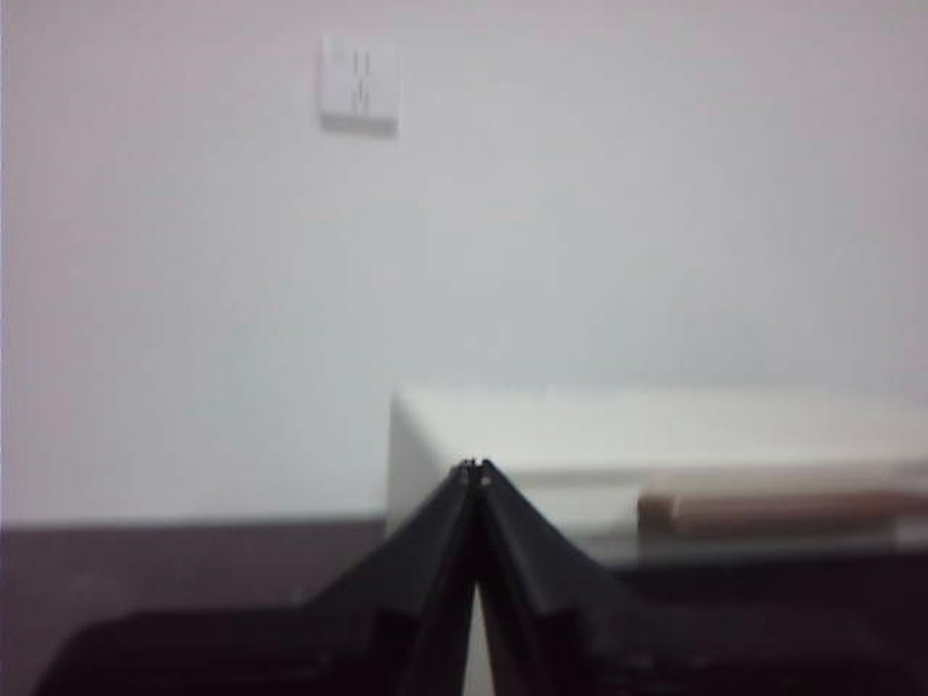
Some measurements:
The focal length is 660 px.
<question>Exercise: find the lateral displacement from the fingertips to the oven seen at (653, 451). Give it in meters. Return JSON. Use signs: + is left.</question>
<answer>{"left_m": -0.081}</answer>
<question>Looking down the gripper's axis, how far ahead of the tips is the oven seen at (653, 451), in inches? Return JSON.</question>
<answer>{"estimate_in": 6.4}</answer>
